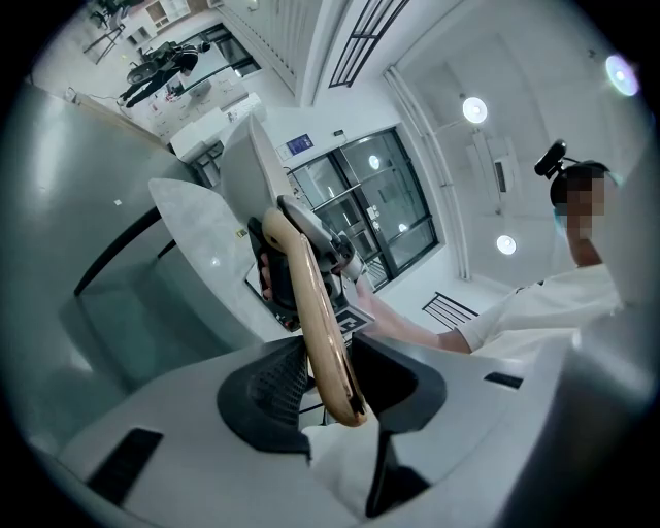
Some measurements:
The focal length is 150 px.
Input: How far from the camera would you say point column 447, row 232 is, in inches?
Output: I'd estimate 146.7 in.
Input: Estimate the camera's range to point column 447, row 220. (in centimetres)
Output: It's roughly 363.0 cm from the lens.
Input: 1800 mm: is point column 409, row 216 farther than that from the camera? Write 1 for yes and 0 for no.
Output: 1
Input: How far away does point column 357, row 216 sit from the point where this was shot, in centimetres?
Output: 340.5 cm or so.
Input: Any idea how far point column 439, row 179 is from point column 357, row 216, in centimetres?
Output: Best guess: 237.8 cm.
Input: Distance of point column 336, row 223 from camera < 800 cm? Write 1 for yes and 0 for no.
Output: 1
